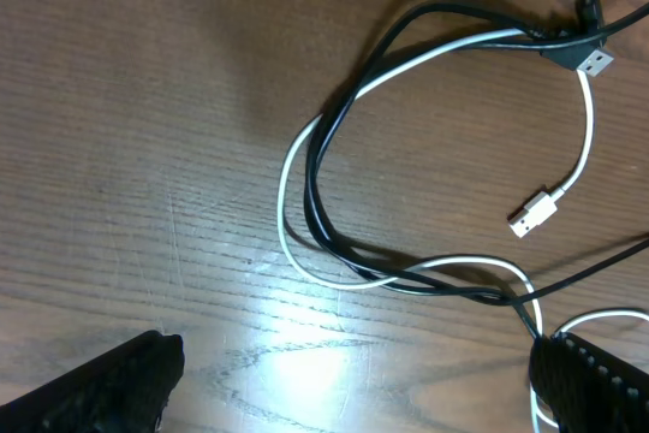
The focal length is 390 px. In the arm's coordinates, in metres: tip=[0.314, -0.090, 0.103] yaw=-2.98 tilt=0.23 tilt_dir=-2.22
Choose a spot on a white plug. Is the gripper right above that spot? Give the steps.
White plug: at (540, 208)
Where the gripper would land: (321, 218)
Error right in the image ≈ 0.120 m
Error up in the image ≈ 0.003 m
Image right, in the arm's axes = (cos(yaw), sin(yaw)) = (cos(-2.98), sin(-2.98)) = (-0.987, -0.161)
Image up, in the arm's axes = (-sin(yaw), cos(yaw)) = (0.161, -0.987)
Move = error right * image right + error up * image up = 0.120 * (-0.987, -0.161) + 0.003 * (0.161, -0.987) = (-0.118, -0.022) m
Goal = tip + move = (0.314, -0.090) + (-0.118, -0.022) = (0.196, -0.112) m
Distance to move = sqrt((-0.118)^2 + (-0.022)^2) = 0.120 m
Lined up (within 0.02 m)? 0.120 >= 0.02, so no
